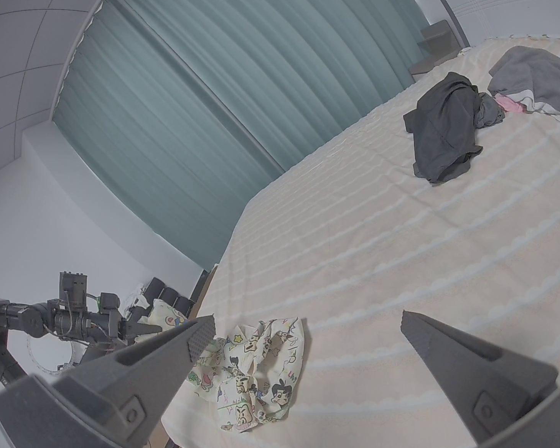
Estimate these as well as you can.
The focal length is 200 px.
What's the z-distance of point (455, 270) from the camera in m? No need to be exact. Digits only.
0.23

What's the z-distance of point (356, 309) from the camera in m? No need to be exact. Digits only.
0.33

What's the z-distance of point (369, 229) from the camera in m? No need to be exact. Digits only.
0.44

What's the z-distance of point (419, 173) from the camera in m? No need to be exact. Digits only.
0.42

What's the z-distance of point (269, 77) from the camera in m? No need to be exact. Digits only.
1.24

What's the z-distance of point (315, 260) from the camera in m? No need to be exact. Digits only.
0.51

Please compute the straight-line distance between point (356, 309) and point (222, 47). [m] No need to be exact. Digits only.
1.74

